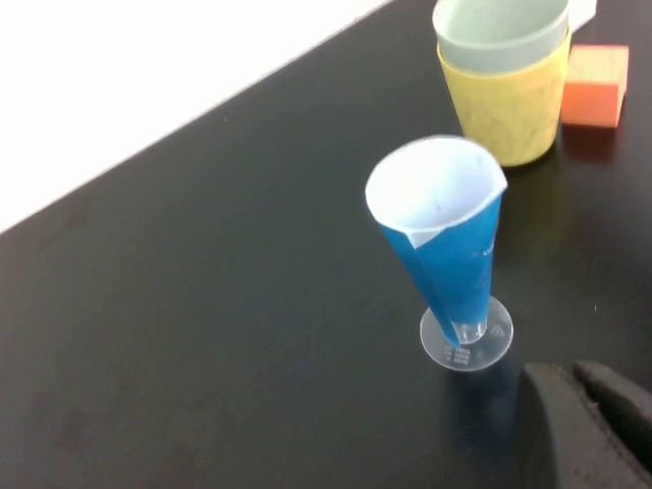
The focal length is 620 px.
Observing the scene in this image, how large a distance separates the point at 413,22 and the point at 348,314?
1.092ft

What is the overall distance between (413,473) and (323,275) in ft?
0.490

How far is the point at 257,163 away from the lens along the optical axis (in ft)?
1.722

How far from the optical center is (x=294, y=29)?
0.599 m

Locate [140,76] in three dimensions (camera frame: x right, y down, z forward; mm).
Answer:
(-165, -153, 548)

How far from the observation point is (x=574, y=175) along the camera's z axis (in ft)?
1.378

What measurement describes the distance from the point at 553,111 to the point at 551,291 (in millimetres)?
122

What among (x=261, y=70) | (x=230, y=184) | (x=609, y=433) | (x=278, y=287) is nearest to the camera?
(x=609, y=433)

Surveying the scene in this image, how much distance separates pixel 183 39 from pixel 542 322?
0.388m

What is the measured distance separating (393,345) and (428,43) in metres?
0.318

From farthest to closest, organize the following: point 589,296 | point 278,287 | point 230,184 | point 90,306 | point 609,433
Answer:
point 230,184, point 90,306, point 278,287, point 589,296, point 609,433

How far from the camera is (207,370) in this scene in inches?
15.79

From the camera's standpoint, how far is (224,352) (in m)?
0.406

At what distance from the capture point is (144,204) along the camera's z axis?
532 millimetres

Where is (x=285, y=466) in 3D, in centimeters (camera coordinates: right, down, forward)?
(-2.3, 11.9, 34.4)

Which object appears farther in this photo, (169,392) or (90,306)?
(90,306)

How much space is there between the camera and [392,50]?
1.892 feet

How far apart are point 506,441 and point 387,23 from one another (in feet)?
1.414

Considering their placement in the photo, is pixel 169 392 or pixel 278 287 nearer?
pixel 169 392

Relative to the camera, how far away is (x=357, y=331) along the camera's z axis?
15.27 inches

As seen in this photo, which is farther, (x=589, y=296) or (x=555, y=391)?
(x=589, y=296)

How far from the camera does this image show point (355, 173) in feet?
1.582

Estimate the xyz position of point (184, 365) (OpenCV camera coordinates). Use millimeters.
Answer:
(-94, 75, 409)
